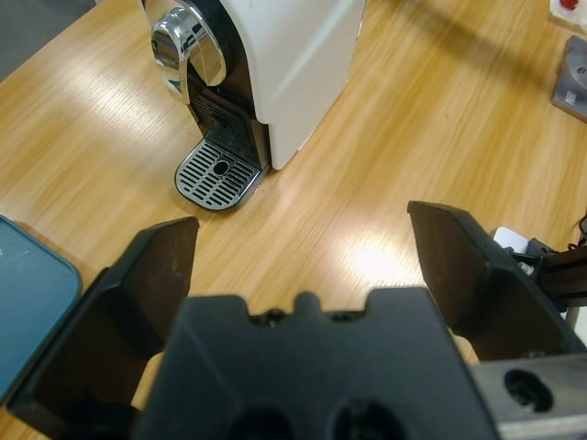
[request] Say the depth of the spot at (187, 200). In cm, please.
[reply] around 33.4 cm
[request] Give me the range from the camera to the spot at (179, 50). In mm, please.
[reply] around 175 mm
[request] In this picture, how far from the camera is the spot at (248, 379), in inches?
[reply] around 1.8 in
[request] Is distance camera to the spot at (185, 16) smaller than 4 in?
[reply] no
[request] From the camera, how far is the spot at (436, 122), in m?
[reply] around 0.393 m
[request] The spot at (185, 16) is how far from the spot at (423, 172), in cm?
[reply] around 31.3 cm
